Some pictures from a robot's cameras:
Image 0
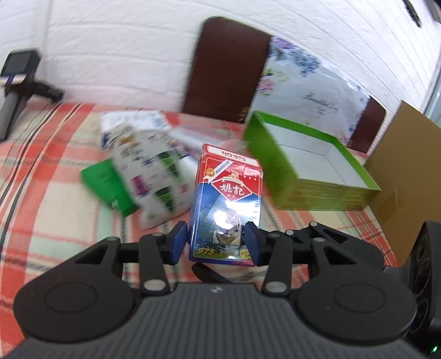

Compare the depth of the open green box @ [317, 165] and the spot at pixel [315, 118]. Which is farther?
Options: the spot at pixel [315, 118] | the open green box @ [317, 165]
the spot at pixel [315, 118]
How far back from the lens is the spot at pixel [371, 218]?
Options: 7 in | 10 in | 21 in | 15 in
15 in
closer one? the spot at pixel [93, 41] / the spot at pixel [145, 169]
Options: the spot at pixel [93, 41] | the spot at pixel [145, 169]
the spot at pixel [145, 169]
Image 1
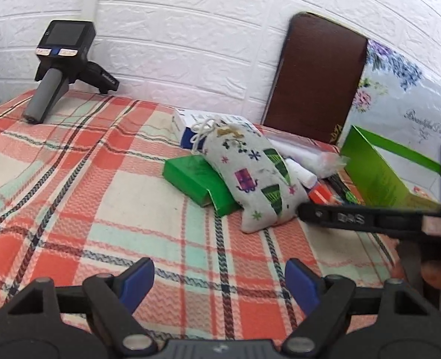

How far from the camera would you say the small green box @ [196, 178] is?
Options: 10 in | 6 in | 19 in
10 in
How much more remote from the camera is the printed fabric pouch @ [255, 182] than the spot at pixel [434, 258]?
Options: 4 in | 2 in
4 in
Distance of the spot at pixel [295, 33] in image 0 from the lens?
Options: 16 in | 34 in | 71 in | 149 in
16 in
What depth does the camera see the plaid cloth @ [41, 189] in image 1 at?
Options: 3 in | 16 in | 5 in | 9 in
9 in
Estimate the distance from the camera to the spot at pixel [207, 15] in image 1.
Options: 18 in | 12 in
18 in
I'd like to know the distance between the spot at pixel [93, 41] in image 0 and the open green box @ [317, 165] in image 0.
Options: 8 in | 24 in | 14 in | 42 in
24 in
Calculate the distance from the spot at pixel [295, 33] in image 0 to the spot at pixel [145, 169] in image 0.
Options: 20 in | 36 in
20 in
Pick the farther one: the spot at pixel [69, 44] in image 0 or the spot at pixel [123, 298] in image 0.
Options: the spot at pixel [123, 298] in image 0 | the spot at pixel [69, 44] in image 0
the spot at pixel [69, 44] in image 0
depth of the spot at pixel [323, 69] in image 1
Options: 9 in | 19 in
19 in
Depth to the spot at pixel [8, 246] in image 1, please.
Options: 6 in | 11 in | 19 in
6 in
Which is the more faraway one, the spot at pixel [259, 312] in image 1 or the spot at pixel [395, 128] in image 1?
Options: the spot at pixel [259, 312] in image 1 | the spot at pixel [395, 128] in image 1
the spot at pixel [395, 128] in image 1
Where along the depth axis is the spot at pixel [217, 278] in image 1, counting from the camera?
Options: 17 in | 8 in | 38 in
8 in
